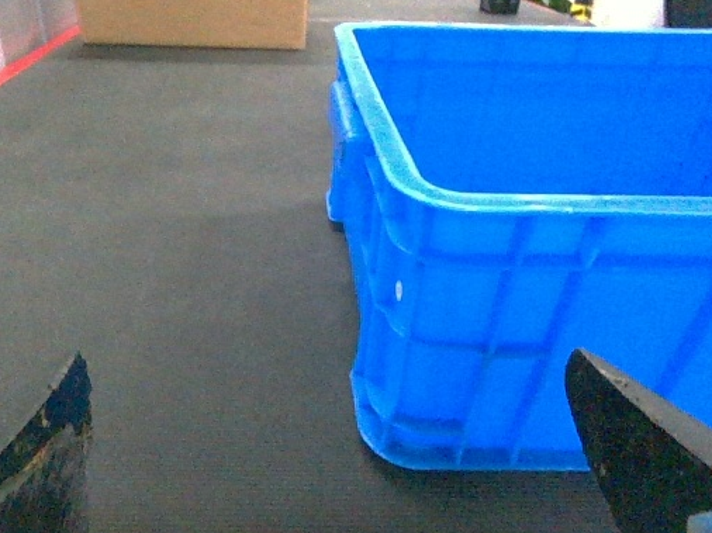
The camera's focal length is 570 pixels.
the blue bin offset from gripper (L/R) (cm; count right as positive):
10.0
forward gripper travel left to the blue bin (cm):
11.7
